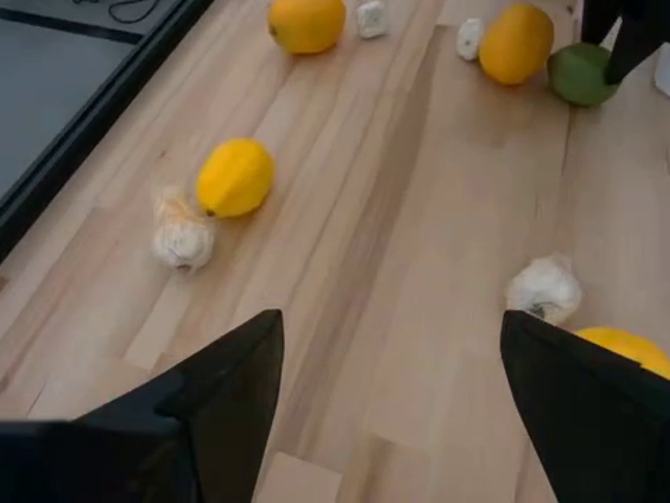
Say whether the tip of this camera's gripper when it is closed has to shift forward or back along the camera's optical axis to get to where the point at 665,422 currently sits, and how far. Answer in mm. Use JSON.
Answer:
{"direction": "back", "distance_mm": 53}

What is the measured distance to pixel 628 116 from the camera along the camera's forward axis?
0.37 meters

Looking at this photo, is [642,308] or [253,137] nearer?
[642,308]

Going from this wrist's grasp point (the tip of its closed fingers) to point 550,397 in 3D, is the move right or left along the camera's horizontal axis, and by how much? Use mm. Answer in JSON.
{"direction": "right", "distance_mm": 24}

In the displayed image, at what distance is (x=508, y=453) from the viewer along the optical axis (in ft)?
0.82

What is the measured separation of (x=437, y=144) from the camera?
371 mm

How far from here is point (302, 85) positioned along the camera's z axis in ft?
1.38

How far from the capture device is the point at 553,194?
1.100 ft

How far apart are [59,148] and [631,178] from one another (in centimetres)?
46.4

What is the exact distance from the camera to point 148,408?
6.4 centimetres

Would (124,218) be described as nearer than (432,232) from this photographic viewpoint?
No

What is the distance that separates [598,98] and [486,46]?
0.337ft

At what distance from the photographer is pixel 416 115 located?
1.279 ft

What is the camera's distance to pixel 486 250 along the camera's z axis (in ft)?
1.04

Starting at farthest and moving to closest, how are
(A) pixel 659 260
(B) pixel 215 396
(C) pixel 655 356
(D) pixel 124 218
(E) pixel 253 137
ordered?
(E) pixel 253 137 → (D) pixel 124 218 → (A) pixel 659 260 → (C) pixel 655 356 → (B) pixel 215 396

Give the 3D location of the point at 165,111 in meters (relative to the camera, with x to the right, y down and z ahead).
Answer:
(-0.155, -0.128, 0.422)

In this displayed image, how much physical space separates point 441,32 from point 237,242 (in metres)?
0.29

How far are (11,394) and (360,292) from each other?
0.768 feet

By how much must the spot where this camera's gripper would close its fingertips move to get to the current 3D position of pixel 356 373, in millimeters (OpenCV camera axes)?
(-2, 56, 173)

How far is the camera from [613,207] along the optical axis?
0.32m

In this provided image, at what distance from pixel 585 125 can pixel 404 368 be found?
10.21 inches

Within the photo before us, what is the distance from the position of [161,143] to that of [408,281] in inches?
9.80

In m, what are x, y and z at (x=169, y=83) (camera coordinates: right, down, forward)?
(-0.158, -0.161, 0.441)

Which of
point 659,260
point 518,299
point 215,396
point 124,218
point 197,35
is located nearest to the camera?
point 215,396

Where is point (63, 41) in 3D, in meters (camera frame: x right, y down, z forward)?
(-1.103, -0.855, 1.888)

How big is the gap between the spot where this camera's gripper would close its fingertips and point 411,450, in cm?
17.7

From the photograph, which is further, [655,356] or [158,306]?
[158,306]
